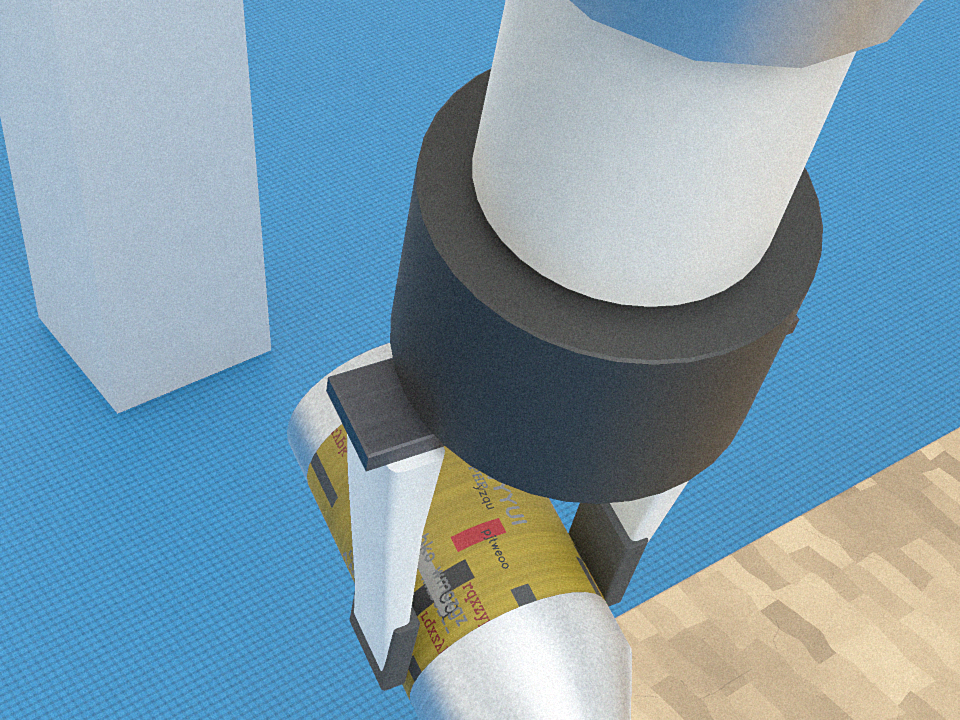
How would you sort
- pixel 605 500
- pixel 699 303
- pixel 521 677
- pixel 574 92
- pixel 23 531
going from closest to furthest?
pixel 574 92 < pixel 699 303 < pixel 605 500 < pixel 521 677 < pixel 23 531

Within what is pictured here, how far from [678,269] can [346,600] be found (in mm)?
1553

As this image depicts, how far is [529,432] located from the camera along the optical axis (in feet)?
1.028

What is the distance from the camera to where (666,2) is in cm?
23.2

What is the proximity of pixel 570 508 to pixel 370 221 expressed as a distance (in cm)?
61.2

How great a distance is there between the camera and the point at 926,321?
2.192 m

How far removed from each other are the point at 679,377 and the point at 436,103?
2.324 metres

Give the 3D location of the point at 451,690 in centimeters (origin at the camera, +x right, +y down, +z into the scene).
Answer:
(-0.7, 8.1, 41.7)

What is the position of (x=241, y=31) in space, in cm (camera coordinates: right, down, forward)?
(-25.8, -35.5, 183.0)

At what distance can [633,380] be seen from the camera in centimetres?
29.6

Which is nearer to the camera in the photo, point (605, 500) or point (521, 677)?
point (605, 500)

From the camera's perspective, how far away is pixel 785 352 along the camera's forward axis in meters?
2.139

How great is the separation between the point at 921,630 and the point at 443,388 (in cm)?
48.8

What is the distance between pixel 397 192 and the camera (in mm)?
2399

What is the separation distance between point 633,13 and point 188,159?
1690 mm

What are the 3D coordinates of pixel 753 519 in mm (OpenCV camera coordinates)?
(308, 180, 1910)

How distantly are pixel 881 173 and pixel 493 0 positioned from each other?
0.756m

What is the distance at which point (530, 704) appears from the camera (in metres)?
0.411

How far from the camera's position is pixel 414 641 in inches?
16.26

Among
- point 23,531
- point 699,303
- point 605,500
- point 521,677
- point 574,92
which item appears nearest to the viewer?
point 574,92

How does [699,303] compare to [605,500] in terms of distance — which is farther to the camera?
[605,500]

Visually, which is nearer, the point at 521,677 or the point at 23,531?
the point at 521,677

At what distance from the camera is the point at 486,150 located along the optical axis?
294mm
